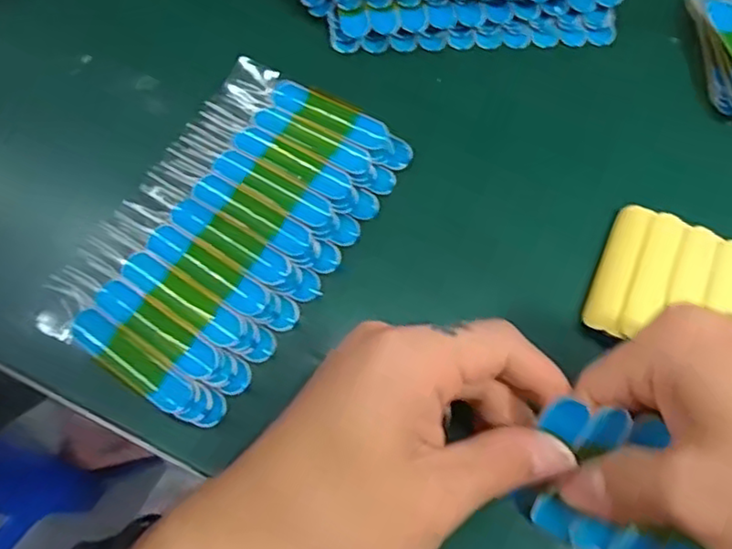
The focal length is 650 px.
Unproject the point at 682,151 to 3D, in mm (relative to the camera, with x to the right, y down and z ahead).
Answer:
(185, -73, 359)

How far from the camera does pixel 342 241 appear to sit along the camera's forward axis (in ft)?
0.978

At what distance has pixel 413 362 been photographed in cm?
20.8

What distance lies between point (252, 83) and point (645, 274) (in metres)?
0.211

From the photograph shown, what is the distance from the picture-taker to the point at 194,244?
11.50 inches

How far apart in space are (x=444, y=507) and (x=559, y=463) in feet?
0.137

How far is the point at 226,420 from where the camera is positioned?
0.278m

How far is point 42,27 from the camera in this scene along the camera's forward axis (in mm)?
384

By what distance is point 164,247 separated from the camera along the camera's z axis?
0.291 meters

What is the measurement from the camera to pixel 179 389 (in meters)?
0.269

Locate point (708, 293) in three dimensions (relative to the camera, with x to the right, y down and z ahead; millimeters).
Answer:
(147, 7, 270)

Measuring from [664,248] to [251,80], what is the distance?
21.5cm

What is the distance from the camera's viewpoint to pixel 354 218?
0.988ft

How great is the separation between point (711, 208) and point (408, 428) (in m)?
0.258

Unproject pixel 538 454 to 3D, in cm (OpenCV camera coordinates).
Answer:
(5.8, 5.7, 21.8)

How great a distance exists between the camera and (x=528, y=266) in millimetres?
382
